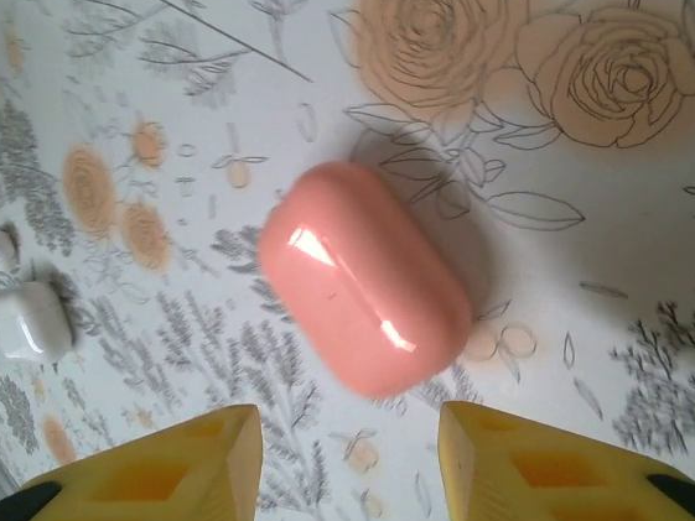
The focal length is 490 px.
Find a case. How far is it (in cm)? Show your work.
Location: (30, 319)
Edge pixels: (15, 287), (40, 362)
Size in pixels = √((40 - 15)² + (362 - 287)²) = 79 px
Actual size ≈ 4.1 cm
Depth = focal length · actual size / size in pixels = 490 · 4.1 / 79 = 25.4 cm
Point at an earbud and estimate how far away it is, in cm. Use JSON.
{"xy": [0, 248], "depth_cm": 26.6}
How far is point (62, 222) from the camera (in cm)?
23.5
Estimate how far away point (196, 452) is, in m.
0.07
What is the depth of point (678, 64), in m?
0.09
